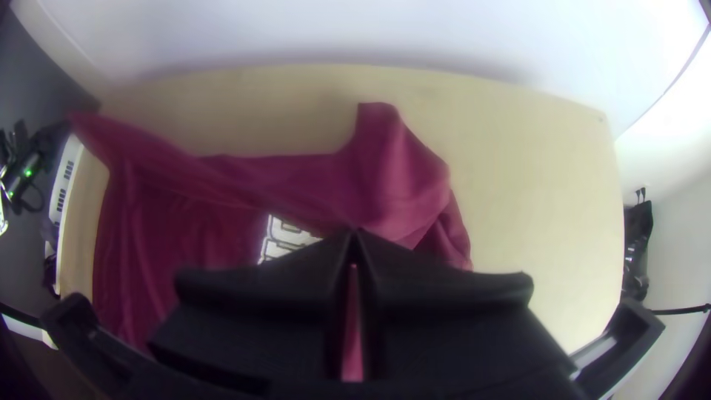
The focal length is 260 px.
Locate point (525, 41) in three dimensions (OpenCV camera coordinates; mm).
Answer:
(292, -222, 325)

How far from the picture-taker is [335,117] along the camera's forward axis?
306 millimetres

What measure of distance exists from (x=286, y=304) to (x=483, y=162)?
0.273 m

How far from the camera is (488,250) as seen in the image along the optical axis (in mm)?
225

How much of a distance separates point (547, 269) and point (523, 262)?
3.6cm

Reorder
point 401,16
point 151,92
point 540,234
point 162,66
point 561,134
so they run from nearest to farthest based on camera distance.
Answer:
point 540,234 < point 561,134 < point 401,16 < point 151,92 < point 162,66

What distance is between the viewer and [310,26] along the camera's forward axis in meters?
0.409

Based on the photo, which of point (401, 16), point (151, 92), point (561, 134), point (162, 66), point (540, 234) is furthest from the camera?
point (162, 66)

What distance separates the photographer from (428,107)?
294 millimetres

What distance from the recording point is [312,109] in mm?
316

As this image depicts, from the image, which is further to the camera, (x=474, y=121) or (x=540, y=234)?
(x=474, y=121)

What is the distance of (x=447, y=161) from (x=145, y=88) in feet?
2.125

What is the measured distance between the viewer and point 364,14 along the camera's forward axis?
14.53 inches

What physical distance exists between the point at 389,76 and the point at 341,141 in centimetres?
11.2

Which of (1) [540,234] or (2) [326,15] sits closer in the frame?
(1) [540,234]

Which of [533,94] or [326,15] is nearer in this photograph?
[533,94]

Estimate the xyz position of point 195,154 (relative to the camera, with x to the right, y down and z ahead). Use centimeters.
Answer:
(-23.7, -2.3, 32.0)

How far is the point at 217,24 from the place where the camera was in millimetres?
414

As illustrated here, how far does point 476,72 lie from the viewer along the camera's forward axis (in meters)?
0.433

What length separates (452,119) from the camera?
28.4 centimetres

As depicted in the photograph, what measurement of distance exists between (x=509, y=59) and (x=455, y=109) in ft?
0.736

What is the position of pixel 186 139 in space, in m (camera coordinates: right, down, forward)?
(-0.268, -0.048, 0.335)

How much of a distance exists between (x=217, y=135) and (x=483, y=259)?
1.217 ft
